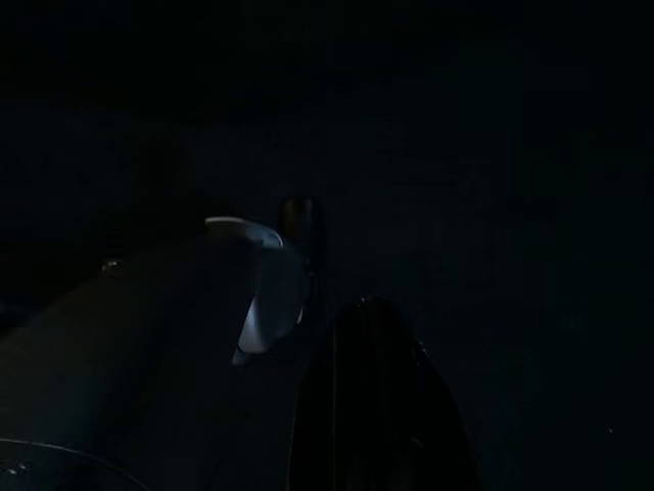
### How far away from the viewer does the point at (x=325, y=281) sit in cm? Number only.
64.2

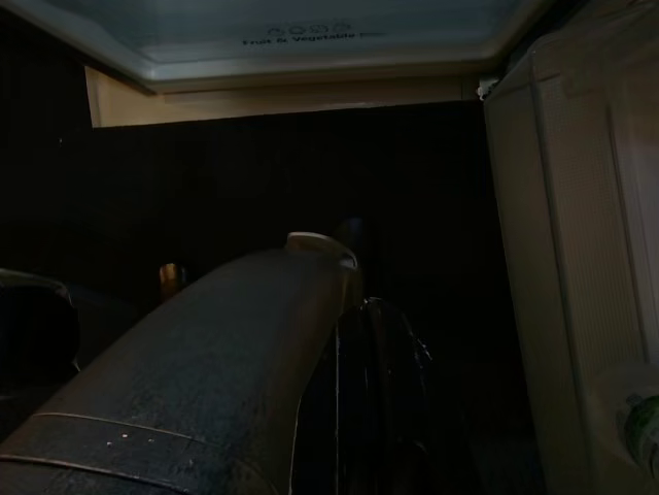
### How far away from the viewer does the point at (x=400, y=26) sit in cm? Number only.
52.0

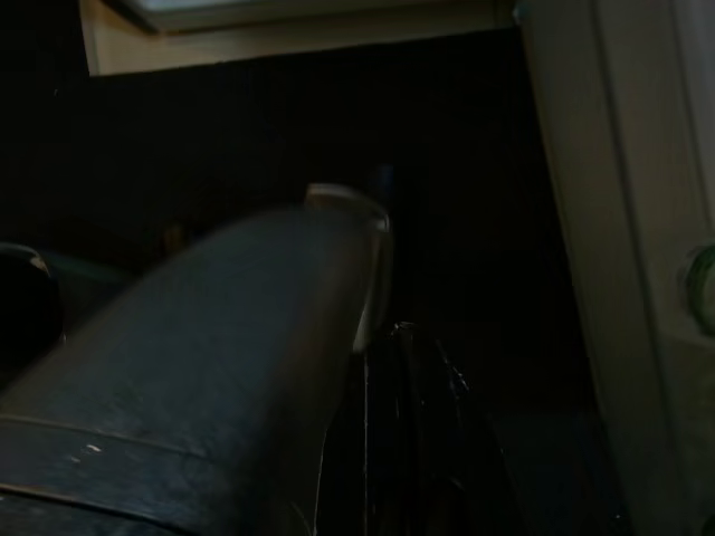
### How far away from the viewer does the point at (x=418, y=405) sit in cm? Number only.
7.4

